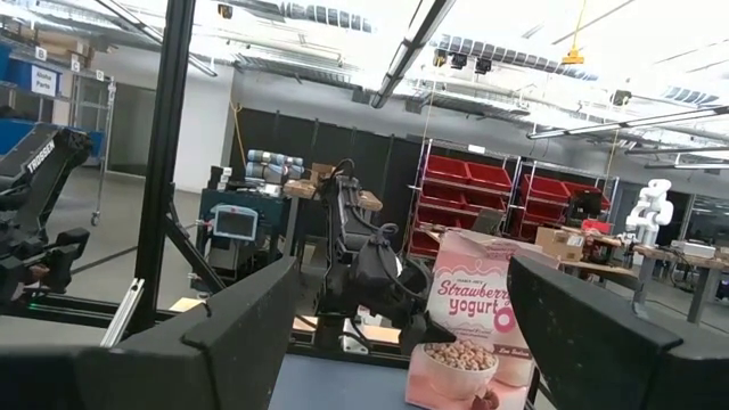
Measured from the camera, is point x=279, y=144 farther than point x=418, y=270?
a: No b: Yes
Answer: b: Yes
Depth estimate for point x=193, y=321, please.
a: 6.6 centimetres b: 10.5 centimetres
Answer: a: 6.6 centimetres
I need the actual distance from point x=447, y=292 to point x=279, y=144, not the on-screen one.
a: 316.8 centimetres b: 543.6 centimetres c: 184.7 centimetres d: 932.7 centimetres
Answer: a: 316.8 centimetres
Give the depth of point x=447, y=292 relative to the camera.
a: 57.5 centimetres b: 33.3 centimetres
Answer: a: 57.5 centimetres
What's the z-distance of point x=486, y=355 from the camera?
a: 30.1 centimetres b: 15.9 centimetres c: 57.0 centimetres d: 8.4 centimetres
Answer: c: 57.0 centimetres
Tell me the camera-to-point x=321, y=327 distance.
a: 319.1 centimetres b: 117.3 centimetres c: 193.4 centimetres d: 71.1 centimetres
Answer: d: 71.1 centimetres
